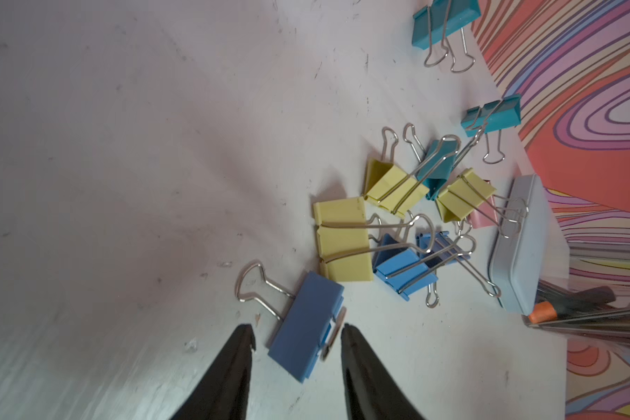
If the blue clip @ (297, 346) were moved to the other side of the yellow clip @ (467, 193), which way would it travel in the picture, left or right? Right
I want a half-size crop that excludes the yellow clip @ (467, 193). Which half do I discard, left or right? Right
